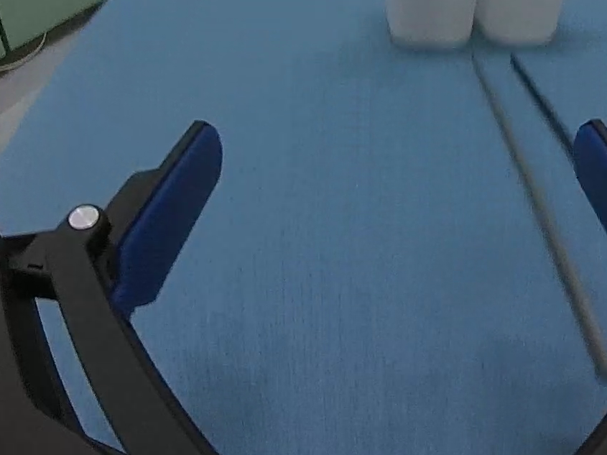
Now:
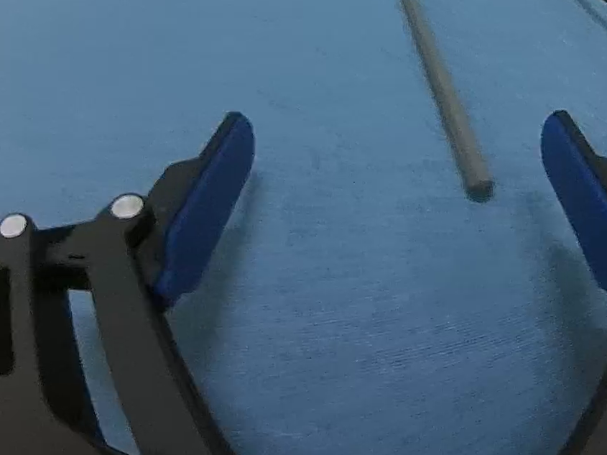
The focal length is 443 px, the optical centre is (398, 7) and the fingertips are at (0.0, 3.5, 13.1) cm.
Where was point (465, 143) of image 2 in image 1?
[594, 334]
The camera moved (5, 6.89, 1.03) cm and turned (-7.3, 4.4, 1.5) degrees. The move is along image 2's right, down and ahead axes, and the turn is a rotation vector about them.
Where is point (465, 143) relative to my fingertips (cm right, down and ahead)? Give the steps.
Match in image 1: (594, 334)
Lens distortion: too large to triangulate
Depth ~ 13.9 cm
Right of the camera ~ 2.2 cm
Down from the camera ~ 4.5 cm
Offset = (right, down, depth) - fingertips = (2.2, 4.5, 13.9) - (0.0, 3.5, 13.1) = (2.2, 1.0, 0.8) cm
Between the fingers? maybe
